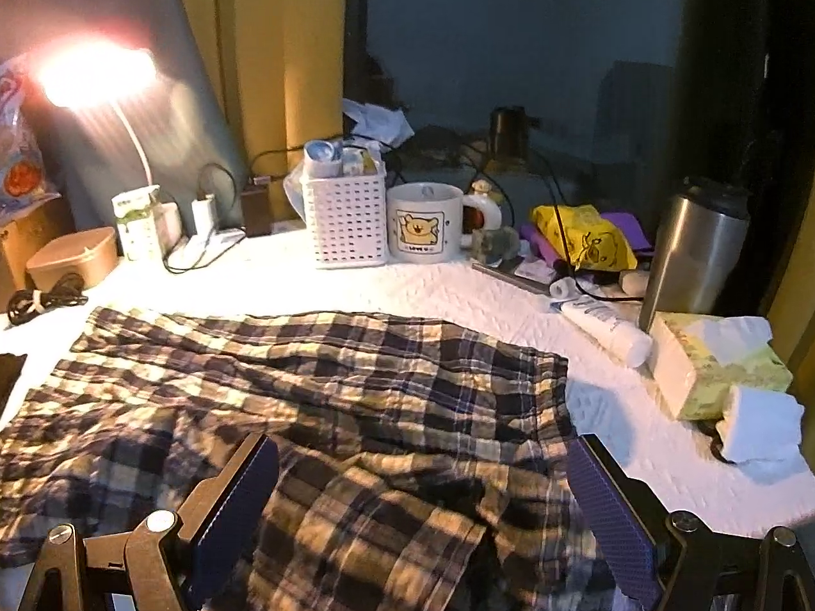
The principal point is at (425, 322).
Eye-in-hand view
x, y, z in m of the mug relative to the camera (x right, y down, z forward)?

(0.002, -0.138, 0.450)

